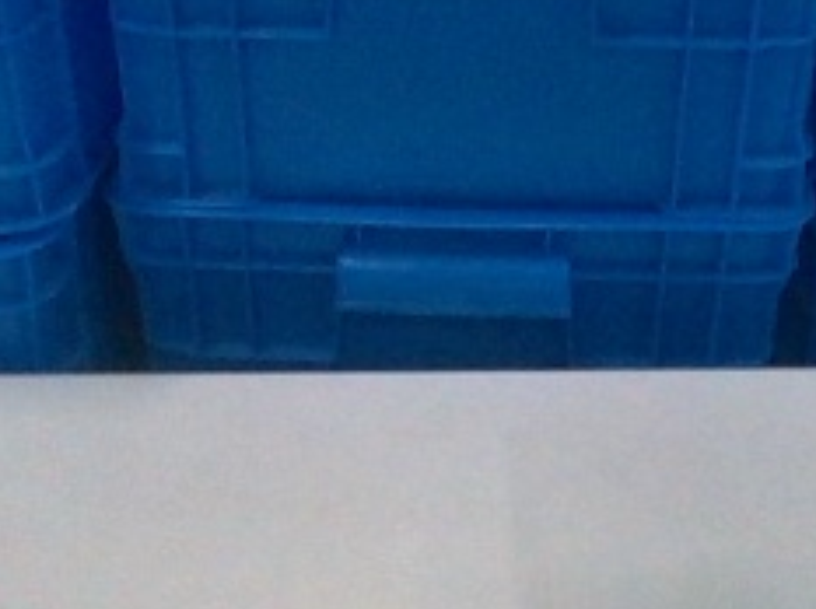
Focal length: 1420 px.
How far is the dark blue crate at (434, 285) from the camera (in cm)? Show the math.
Actual size ≈ 29.2 cm
Opposite edges: (137, 282), (781, 289)
Size in pixels = √((781 - 137)² + (289 - 282)²) = 644 px
Depth = focal length × actual size / size in pixels = 1420 × 29.2 / 644 = 64.4 cm
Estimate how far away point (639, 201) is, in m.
0.621
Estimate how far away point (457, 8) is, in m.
0.574
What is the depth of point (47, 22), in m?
0.573
